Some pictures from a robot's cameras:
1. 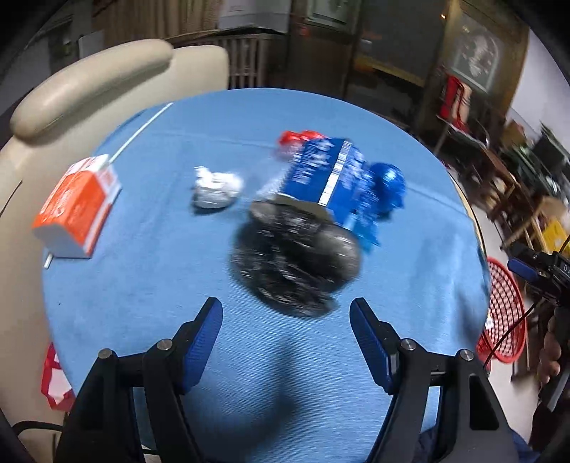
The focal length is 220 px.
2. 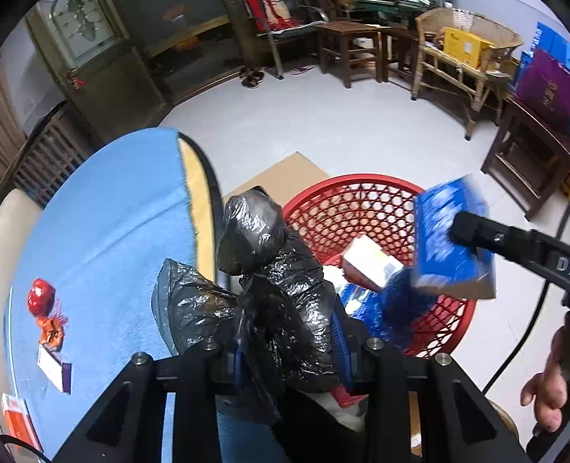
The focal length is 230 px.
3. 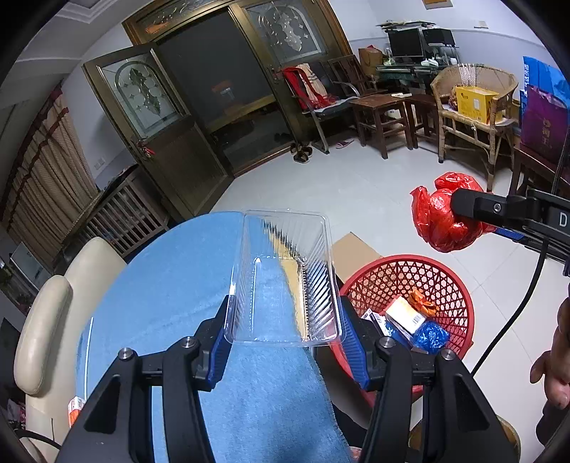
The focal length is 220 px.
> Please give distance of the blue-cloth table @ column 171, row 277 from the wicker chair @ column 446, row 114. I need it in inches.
71.8
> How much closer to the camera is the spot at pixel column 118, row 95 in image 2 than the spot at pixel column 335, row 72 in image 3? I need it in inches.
23.1
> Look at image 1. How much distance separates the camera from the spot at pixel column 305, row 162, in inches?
8.7
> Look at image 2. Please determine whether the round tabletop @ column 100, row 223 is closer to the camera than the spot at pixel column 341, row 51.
yes
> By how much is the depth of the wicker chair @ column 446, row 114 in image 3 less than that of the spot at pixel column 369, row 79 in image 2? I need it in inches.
20.1
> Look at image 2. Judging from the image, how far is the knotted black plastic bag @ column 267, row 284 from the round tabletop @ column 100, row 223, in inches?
13.7
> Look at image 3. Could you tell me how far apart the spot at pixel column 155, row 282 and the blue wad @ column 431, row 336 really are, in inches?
26.7
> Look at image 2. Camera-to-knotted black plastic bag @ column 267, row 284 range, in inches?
4.1
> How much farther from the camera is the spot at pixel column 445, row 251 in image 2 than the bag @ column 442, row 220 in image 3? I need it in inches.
0.9
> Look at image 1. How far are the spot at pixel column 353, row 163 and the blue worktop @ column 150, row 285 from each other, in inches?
9.7
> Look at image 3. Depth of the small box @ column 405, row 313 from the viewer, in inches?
14.2
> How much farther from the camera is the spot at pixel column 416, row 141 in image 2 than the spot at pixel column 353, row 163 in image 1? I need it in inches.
33.3
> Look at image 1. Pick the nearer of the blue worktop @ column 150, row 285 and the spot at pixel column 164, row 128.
blue worktop @ column 150, row 285
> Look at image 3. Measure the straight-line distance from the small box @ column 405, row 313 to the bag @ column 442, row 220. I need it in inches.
12.0
